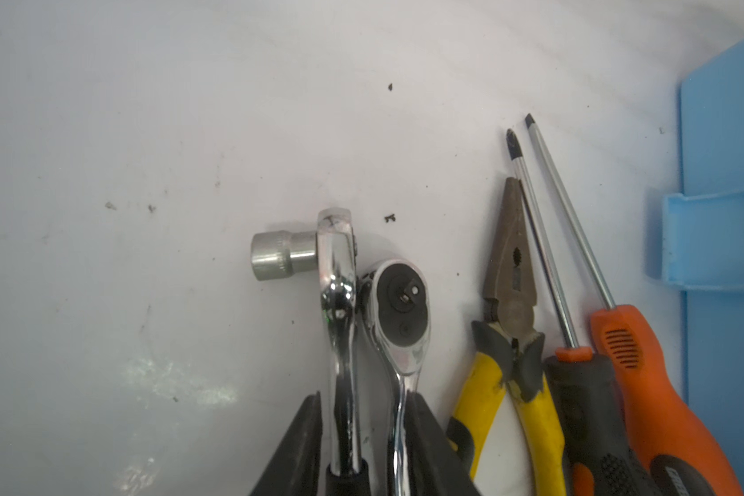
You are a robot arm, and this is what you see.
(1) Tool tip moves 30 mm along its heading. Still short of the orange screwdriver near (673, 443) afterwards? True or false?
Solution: false
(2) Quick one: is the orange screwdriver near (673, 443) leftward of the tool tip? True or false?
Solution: false
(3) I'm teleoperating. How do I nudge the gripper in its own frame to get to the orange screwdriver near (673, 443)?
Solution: right: 129 mm, down: 38 mm, forward: 13 mm
